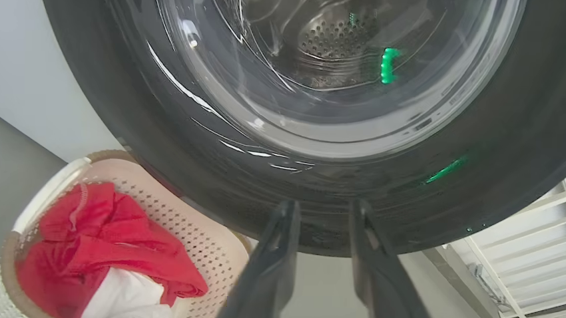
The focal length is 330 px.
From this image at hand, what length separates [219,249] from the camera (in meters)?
0.547

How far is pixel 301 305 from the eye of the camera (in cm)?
80.0

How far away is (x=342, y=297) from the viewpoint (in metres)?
0.968

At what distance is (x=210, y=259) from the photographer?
554 millimetres

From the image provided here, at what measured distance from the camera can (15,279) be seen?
356mm
